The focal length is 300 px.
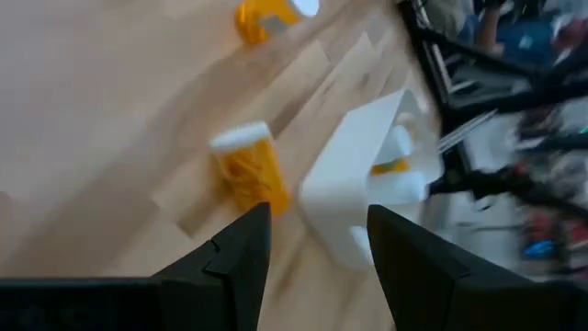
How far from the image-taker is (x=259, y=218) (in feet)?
0.298

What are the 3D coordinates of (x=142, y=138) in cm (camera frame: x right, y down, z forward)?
(-10.0, -1.9, 19.3)

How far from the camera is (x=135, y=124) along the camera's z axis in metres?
0.191

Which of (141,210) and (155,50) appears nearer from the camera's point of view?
(141,210)

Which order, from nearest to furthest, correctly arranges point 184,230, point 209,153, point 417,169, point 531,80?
1. point 184,230
2. point 209,153
3. point 417,169
4. point 531,80

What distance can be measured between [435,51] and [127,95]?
28.32 inches

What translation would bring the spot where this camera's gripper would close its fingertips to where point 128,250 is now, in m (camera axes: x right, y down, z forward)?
(-0.112, 0.031, 0.069)

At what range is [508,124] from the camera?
16.372 ft

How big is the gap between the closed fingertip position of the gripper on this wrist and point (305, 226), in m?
0.195

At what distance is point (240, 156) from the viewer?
214 mm

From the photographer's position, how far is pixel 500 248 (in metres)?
3.781

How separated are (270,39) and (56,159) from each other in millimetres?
216

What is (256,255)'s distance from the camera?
82mm

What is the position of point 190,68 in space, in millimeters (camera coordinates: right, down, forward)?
(-81, -76, 227)

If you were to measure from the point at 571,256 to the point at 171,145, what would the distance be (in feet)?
14.737

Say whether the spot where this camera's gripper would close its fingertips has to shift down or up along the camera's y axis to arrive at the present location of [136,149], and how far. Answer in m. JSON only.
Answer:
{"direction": "up", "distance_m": 0.031}

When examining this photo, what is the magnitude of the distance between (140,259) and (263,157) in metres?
0.104

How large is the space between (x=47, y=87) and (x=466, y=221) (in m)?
4.200

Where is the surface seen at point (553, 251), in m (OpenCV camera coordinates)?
(3.029, 0.982, 3.464)

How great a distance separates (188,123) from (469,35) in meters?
2.221

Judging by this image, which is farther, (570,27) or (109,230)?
(570,27)

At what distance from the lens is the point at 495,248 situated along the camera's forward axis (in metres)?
3.770

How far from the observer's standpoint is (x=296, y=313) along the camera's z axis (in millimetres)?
273

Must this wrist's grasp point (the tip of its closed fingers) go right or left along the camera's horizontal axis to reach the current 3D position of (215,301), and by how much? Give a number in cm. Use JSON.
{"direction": "left", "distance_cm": 2.5}

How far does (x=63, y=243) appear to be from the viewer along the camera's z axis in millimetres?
156

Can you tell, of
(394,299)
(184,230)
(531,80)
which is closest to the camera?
(394,299)

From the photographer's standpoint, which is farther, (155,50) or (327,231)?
(327,231)
